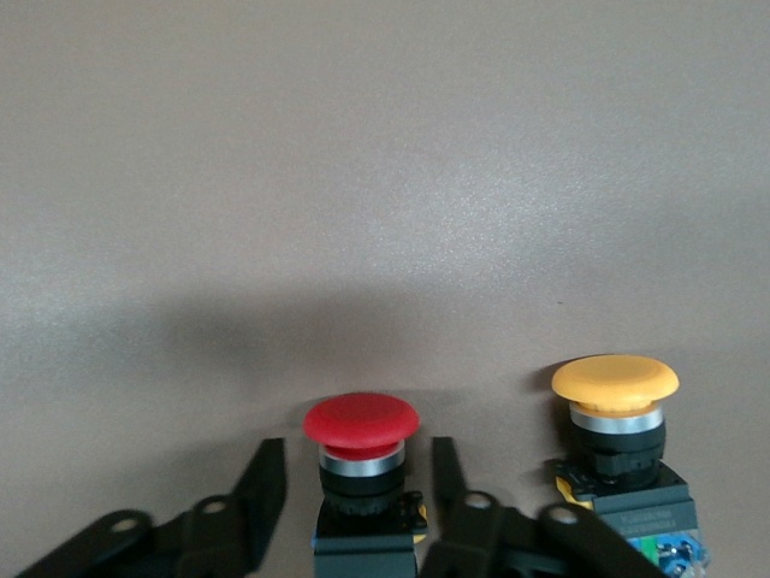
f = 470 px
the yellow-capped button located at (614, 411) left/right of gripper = right
